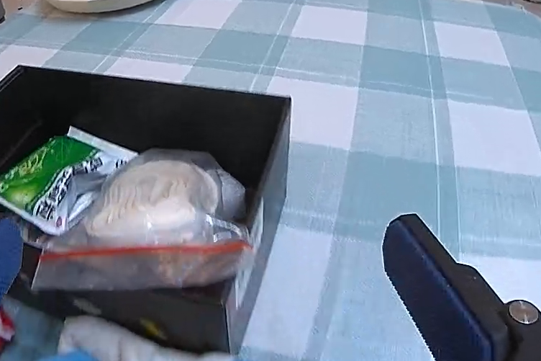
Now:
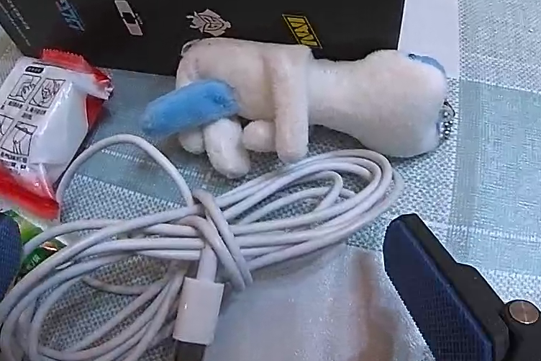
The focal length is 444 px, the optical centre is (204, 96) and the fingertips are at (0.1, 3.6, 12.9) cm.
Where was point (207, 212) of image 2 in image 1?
out of view
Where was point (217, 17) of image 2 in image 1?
[92, 305]
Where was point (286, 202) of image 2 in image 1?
out of view
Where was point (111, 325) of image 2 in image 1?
out of view
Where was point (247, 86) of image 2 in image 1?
out of view
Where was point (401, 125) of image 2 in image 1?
out of view
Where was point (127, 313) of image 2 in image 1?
out of view
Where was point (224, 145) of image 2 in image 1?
out of view
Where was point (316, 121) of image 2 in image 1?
out of view
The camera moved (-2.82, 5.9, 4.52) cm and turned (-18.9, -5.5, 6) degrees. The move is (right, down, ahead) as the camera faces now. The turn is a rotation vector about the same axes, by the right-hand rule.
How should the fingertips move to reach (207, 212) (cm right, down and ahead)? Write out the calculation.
Same point in image 1: out of view, so can't triangulate
Depth by eye ≈ 11.3 cm
Right of the camera = (x - centre x) × depth / focal length = (207 - 204) × 11.3 / 444 = 0.1 cm
Down from the camera = (y - centre y) × depth / focal length = (212 - 96) × 11.3 / 444 = 3.0 cm
Offset = (right, down, depth) - fingertips = (0.1, 3.0, 11.3) - (0.1, 3.6, 12.9) = (0.0, -0.6, -1.6) cm
Between the fingers? maybe
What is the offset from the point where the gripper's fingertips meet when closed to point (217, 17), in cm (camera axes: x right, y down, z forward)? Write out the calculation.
Same point in image 1: (92, 305)
Lens distortion: too large to triangulate
Depth by eye ≈ 14.7 cm
Right of the camera = (x - centre x) × depth / focal length = (217 - 204) × 14.7 / 444 = 0.4 cm
Down from the camera = (y - centre y) × depth / focal length = (17 - 96) × 14.7 / 444 = -2.6 cm
Offset = (right, down, depth) - fingertips = (0.4, -2.6, 14.7) - (0.1, 3.6, 12.9) = (0.3, -6.2, 1.8) cm
Between the fingers? no
